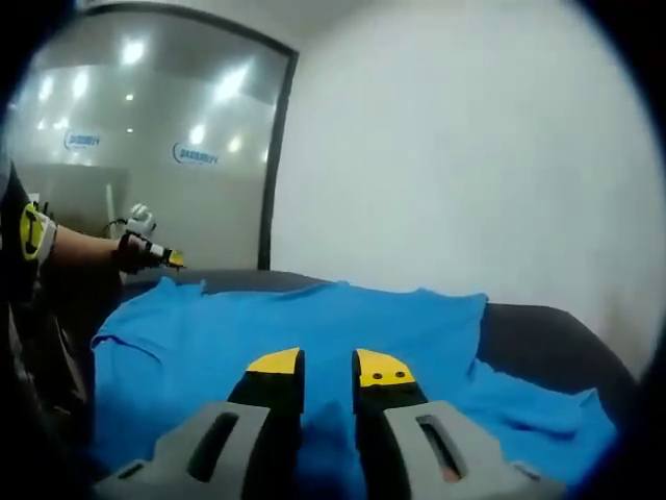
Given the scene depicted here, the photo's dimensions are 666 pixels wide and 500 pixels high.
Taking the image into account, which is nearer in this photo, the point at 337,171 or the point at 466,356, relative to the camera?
the point at 466,356

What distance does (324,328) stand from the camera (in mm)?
292

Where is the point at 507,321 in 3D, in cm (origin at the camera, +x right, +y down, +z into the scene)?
(32.5, 13.5, 29.6)

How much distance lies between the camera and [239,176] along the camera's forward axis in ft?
3.40

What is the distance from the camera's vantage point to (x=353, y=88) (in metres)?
0.80

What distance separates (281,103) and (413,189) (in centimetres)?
105.1

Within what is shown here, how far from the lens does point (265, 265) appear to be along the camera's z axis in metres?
1.15

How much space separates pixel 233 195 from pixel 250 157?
0.23 meters

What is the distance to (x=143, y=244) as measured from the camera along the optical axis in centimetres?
35.6

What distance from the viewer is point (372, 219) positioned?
73.3 centimetres

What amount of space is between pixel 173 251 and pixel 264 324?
32.6 centimetres

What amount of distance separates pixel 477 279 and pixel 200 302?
2.092 feet

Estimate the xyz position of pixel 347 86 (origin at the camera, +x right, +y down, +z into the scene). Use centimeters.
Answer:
(7.0, -75.3, 82.2)

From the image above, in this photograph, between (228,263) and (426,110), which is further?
(228,263)

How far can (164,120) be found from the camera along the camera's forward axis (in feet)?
2.24

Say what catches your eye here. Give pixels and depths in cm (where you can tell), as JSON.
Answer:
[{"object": "white wall", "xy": [447, 156], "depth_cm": 54.8}, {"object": "dark table", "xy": [540, 332]}, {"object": "glass partition", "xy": [146, 136]}, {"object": "blue cloth", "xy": [312, 324], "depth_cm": 30.6}]

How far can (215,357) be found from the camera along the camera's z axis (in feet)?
0.57

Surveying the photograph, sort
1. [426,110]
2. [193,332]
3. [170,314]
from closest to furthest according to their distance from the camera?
[193,332] < [170,314] < [426,110]
